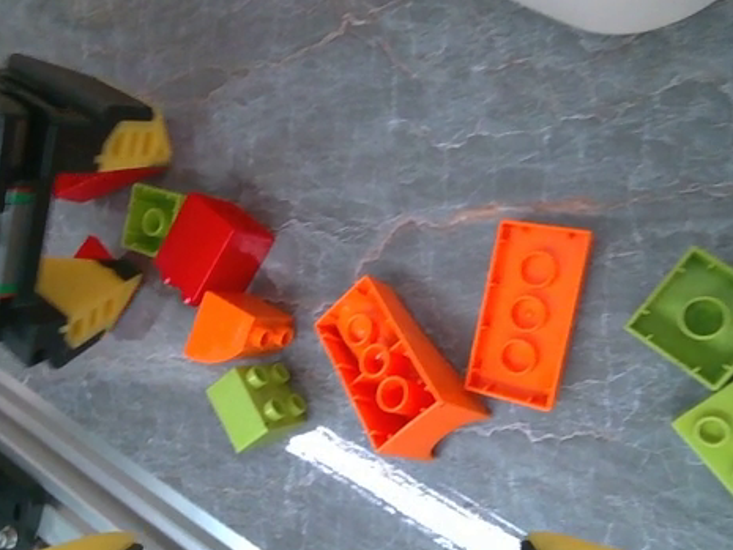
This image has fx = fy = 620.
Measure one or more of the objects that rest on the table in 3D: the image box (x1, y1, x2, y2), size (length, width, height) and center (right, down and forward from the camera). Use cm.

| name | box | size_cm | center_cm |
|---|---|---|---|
| orange toy block | [315, 276, 490, 460] | [7.1, 3.7, 3.8] | [1.0, 3.5, 23.7] |
| green toy block | [207, 362, 306, 452] | [3.3, 2.6, 3.2] | [-4.3, 5.6, 26.5] |
| orange toy block | [184, 292, 295, 364] | [3.6, 3.3, 3.2] | [-5.2, 2.6, 27.1] |

